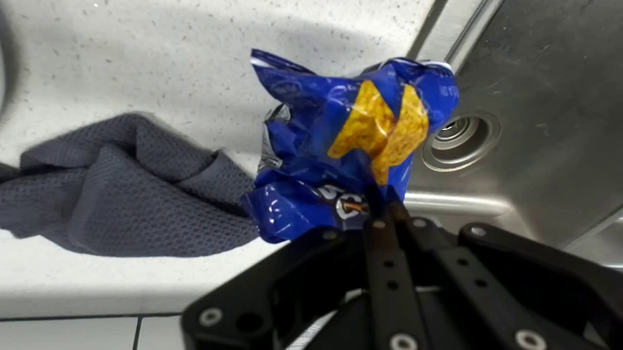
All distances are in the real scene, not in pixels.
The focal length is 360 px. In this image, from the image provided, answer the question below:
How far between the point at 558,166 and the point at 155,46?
1.775ft

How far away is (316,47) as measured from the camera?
9.28 inches

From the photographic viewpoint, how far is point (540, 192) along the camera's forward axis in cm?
54.2

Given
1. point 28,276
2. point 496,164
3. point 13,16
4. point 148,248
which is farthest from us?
point 496,164

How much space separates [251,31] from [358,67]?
77 millimetres

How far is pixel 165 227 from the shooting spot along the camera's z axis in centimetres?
25.3

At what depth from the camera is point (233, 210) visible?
296mm

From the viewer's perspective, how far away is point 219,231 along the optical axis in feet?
0.857

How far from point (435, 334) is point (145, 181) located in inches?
8.67

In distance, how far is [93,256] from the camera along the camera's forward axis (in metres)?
0.374

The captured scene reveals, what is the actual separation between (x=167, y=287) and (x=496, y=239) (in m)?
0.422

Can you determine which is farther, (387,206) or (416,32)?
(416,32)

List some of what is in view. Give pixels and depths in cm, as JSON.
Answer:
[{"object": "folded dark grey woven towel", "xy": [131, 194], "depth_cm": 24.7}, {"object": "stainless-steel sink", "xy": [560, 121], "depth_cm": 47.5}, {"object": "white speckled tabletop", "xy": [170, 63], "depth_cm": 23.0}]

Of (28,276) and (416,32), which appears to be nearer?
(416,32)

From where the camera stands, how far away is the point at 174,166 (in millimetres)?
260

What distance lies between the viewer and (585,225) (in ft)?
1.637

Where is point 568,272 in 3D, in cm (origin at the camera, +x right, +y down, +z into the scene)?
(7.1, 2.8, 10.0)

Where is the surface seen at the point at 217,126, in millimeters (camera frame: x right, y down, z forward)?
(-73, -37, 271)
